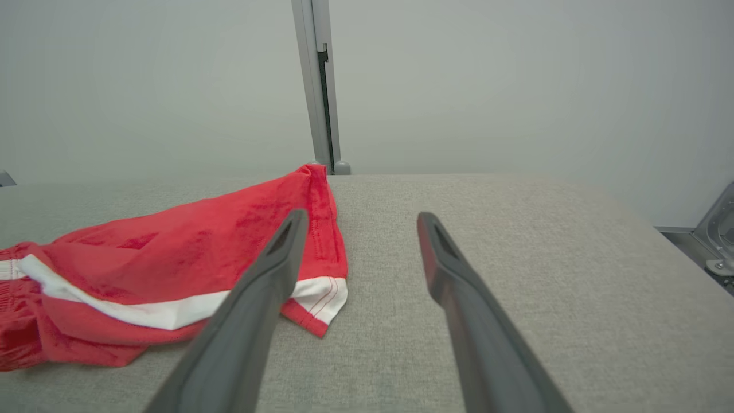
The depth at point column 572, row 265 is 25 centimetres.
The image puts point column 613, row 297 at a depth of 22 centimetres.
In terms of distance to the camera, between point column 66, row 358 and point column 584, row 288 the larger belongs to point column 584, row 288.
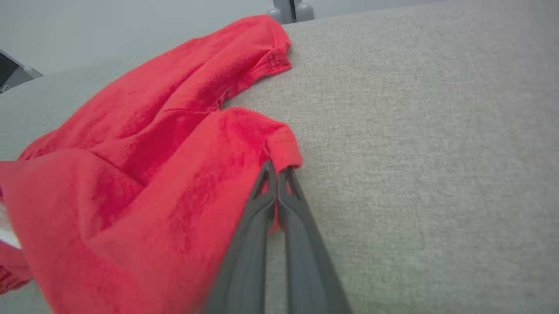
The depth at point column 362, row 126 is 15 centimetres.
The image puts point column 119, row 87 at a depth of 19 centimetres.
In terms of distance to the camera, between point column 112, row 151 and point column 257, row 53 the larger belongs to point column 257, row 53.
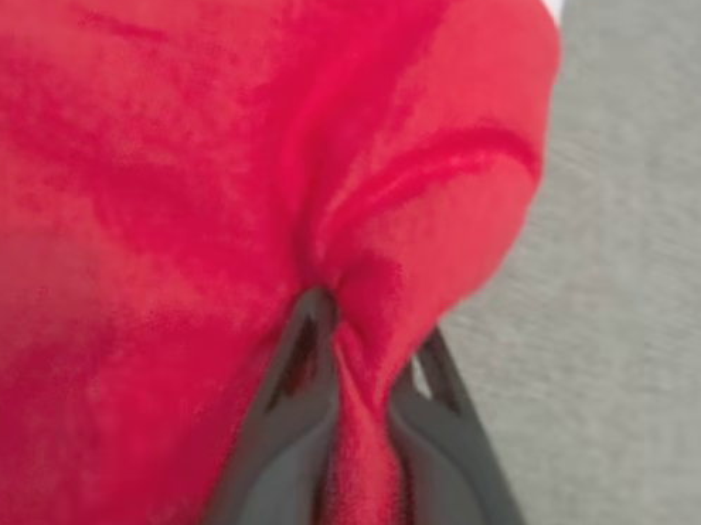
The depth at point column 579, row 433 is 16 centimetres.
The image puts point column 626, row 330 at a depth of 17 centimetres.
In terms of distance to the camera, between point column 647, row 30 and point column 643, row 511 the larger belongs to point column 647, row 30.
